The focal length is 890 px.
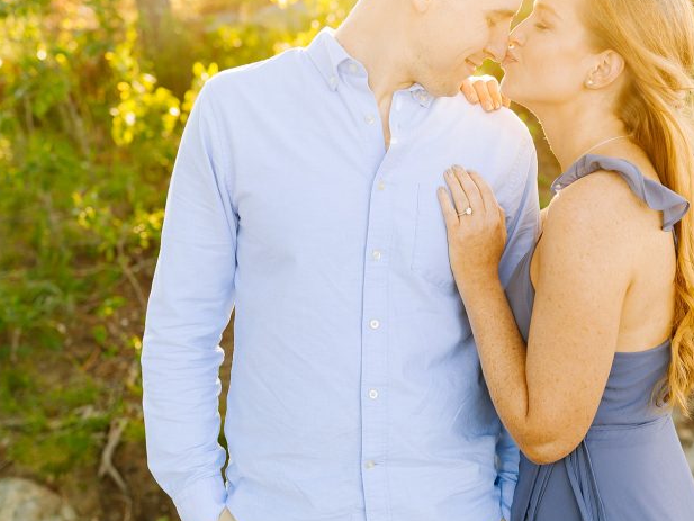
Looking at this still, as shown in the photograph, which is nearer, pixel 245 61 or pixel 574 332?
pixel 574 332

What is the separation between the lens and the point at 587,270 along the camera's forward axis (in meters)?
1.89

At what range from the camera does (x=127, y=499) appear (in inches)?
156

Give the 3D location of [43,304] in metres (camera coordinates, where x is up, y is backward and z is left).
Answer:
(-0.24, -4.83, 1.64)

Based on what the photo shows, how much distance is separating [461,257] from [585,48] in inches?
23.4

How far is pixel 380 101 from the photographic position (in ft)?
7.00

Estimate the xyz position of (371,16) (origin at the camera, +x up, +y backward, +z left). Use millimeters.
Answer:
(589, -2143, -61)

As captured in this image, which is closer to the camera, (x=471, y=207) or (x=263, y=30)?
(x=471, y=207)

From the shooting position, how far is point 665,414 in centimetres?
221

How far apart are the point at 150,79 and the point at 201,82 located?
1.34 ft

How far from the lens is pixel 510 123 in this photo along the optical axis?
7.54ft

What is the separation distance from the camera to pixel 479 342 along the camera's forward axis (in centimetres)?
205

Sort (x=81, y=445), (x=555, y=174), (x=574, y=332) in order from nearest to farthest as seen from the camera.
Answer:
(x=574, y=332)
(x=81, y=445)
(x=555, y=174)

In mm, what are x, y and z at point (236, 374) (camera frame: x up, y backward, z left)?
(-287, -2244, 277)

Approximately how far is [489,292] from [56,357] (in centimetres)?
327

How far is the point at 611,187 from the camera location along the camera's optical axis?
1.97 meters

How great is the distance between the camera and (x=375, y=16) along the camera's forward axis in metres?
2.14

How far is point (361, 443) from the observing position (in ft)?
6.76

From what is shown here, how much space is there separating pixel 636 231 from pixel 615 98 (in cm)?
41

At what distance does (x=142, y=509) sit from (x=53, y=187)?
2.32m

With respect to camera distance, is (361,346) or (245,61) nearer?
(361,346)

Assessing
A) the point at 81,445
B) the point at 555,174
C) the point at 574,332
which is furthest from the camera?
the point at 555,174

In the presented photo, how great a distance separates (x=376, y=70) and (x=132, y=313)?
3123 millimetres
